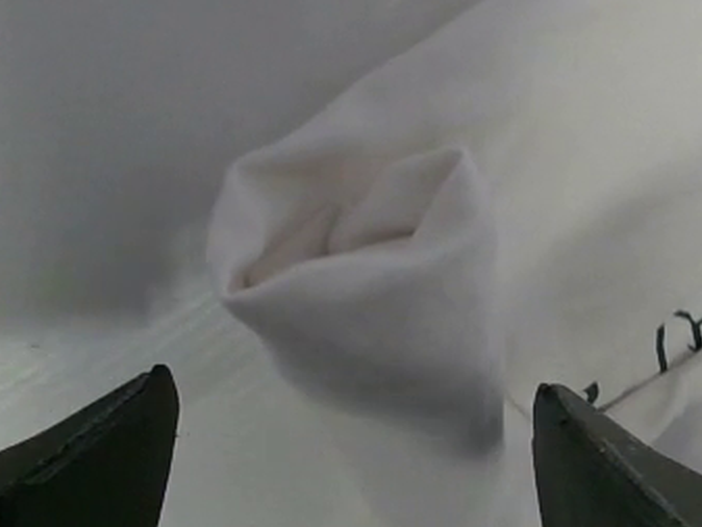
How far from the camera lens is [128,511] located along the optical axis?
122 mm

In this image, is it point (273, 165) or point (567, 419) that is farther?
point (273, 165)

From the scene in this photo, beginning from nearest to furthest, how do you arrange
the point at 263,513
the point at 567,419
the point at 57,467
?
the point at 57,467
the point at 567,419
the point at 263,513

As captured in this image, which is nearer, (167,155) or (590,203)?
(167,155)

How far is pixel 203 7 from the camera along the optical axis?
0.461 ft

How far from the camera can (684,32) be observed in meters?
0.176

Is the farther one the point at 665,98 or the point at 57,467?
the point at 665,98

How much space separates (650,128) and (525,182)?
33 millimetres

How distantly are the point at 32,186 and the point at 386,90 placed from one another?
2.64 inches

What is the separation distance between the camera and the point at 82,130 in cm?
14.3

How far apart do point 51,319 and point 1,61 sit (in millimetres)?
49

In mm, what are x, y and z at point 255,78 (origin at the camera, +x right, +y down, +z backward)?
(-17, -33, -150)

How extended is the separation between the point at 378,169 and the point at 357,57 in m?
0.023

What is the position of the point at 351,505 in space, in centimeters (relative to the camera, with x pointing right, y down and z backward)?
(0.0, 6.4, -21.4)

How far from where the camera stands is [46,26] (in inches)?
5.25

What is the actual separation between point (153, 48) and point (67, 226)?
0.036 meters

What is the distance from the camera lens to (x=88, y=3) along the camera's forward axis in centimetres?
13.4

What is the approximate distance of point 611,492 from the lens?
9.6cm

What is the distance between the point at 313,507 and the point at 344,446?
2.7 centimetres

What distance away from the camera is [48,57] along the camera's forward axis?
136 millimetres

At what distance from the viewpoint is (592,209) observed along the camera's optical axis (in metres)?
0.192

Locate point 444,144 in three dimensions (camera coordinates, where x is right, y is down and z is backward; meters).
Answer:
(0.019, -0.024, -0.167)

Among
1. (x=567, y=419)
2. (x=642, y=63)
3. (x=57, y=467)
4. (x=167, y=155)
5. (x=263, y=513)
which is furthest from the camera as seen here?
(x=263, y=513)
